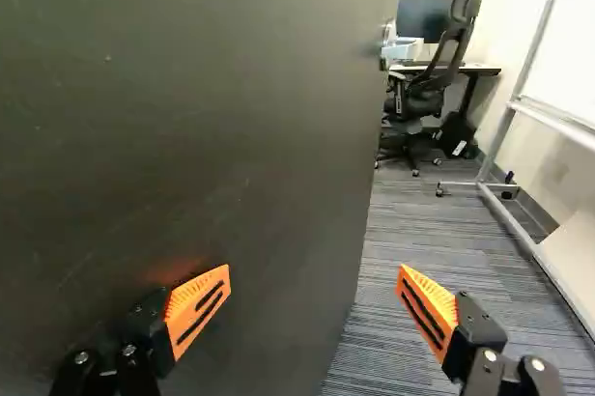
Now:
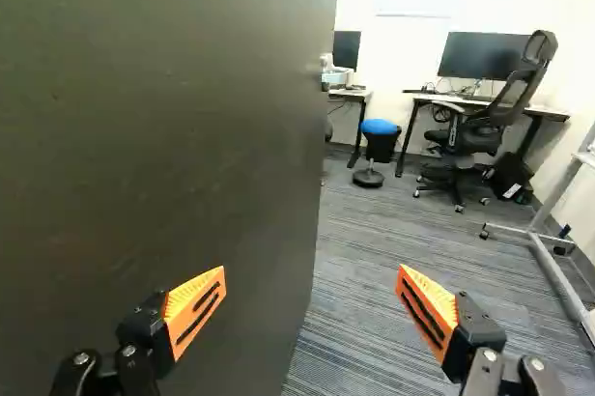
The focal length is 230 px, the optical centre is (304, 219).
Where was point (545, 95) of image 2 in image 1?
[478, 51]
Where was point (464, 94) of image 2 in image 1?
[404, 61]
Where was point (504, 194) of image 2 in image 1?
[453, 152]
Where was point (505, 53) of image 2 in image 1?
[435, 15]
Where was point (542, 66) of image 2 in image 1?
[469, 23]
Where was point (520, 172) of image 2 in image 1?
[464, 129]
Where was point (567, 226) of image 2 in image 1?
[510, 172]
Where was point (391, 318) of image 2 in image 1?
[367, 285]
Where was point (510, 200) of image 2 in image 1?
[458, 157]
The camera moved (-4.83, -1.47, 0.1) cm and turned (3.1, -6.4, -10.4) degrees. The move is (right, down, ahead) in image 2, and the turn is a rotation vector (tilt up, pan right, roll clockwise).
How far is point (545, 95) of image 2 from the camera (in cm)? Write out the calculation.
In image 1: (478, 51)
Lens distortion: too large to triangulate
Depth by eye: about 215.0 cm
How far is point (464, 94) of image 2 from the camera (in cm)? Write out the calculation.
In image 1: (404, 61)
Lens distortion: small
With the camera's turn undone = (404, 61) rotated by (-3.1, 6.4, 10.4) degrees = (459, 93)
Disparity in x = 459 - 464 = -5 px, too small to triangulate
Depth by eye: about 232.8 cm
